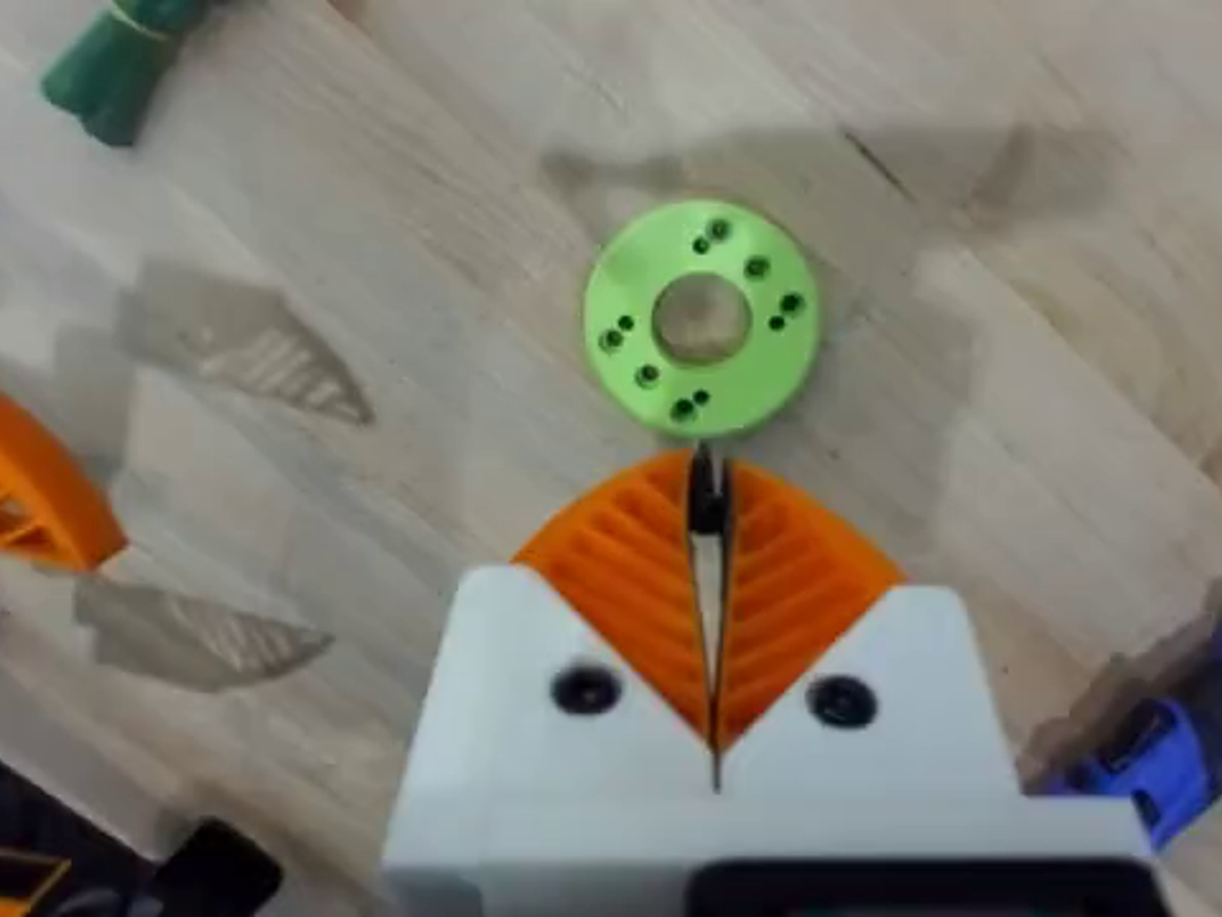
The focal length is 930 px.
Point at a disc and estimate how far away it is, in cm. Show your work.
Pixel: (701, 322)
Opposite edges: (649, 214), (754, 424)
Span in the image = sqrt((754 - 649)^2 + (424 - 214)^2) = 235 px
Physical span: about 8.7 cm
Distance = focal length * physical span / span in the image = 930 * 8.7 / 235 = 34.4 cm
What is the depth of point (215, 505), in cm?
39.0
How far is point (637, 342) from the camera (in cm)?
35.2
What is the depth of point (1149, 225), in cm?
35.7
